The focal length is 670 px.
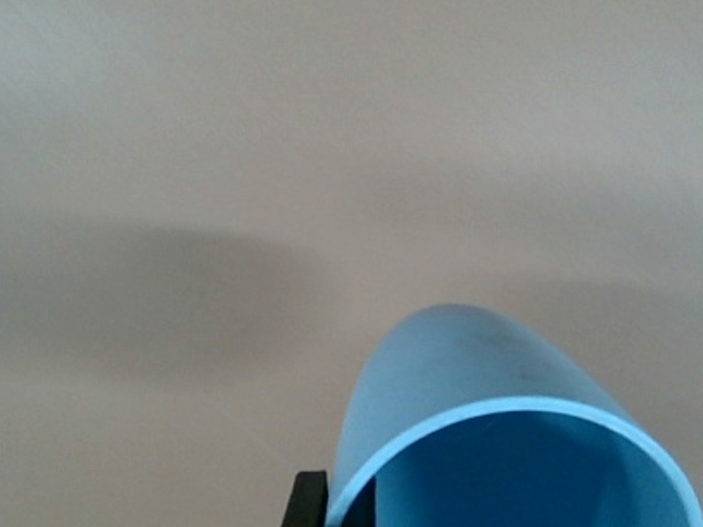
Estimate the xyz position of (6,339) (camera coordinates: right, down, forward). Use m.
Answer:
(-0.173, 0.038, 0.338)

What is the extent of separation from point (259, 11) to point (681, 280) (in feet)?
0.855

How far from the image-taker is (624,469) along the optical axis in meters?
0.162

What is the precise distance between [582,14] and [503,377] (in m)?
0.256

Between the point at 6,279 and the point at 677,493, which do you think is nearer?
the point at 677,493

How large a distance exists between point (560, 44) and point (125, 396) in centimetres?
28.4

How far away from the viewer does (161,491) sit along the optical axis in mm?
360

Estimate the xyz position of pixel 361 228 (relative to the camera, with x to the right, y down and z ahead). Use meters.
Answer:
(0.005, -0.017, 0.341)

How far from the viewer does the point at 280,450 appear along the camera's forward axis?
14.19 inches

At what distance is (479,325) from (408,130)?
13.3cm

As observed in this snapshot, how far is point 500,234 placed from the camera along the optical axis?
1.139ft

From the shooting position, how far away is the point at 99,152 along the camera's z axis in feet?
1.065

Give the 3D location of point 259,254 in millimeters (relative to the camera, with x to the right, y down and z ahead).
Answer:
(-46, -4, 340)

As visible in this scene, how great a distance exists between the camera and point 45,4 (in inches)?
12.23

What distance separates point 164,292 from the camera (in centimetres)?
34.0

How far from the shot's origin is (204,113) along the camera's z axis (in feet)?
1.066

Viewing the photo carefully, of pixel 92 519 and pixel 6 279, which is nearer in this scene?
pixel 6 279

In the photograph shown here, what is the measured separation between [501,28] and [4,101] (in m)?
0.238

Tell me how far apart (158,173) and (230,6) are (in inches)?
3.38

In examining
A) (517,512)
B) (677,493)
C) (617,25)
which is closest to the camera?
(677,493)

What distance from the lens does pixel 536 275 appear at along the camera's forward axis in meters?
0.353

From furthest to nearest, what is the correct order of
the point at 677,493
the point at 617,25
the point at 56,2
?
1. the point at 617,25
2. the point at 56,2
3. the point at 677,493

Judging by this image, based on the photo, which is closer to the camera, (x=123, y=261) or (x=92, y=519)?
(x=123, y=261)
